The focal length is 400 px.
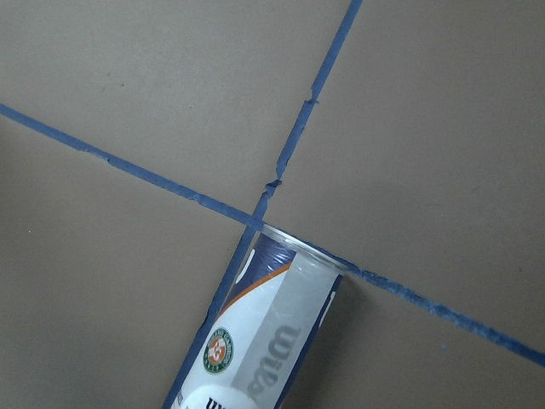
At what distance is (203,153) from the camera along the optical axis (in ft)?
1.03

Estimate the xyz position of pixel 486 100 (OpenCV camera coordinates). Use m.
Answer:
(0.155, -0.077, 0.287)

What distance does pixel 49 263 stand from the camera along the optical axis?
1.096ft

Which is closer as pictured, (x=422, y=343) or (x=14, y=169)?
(x=422, y=343)

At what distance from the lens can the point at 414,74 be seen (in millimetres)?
293

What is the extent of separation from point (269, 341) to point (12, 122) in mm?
282

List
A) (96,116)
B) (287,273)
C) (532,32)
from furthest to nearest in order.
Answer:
1. (96,116)
2. (532,32)
3. (287,273)

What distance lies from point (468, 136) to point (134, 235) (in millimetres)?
269

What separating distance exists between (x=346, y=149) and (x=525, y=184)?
131mm

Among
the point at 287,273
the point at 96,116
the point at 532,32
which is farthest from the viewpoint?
the point at 96,116

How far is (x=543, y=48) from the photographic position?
0.28 m

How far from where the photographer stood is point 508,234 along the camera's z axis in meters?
0.29

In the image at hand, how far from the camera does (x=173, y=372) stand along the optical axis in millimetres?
324

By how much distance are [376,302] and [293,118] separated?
0.15 metres

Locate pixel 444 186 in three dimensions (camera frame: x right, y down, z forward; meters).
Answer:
(0.126, -0.015, 0.293)

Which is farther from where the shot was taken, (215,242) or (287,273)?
(215,242)

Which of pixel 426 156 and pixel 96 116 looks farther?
pixel 96 116

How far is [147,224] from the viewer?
1.056 feet

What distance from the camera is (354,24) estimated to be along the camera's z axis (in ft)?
0.97

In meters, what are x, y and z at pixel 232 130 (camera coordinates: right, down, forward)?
(-0.032, -0.060, 0.311)

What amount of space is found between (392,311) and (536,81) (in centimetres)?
19.7

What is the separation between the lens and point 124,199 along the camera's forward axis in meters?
0.32

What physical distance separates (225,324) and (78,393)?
17.0 cm
